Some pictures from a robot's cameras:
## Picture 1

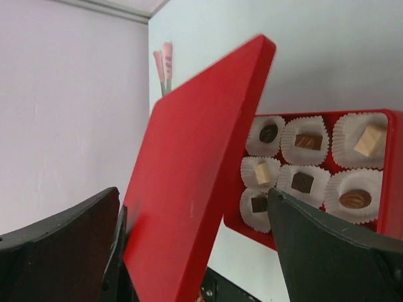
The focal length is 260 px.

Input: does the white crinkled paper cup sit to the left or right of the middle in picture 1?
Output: right
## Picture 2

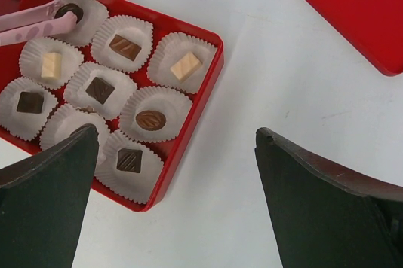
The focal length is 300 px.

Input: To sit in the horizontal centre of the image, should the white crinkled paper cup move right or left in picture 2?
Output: right
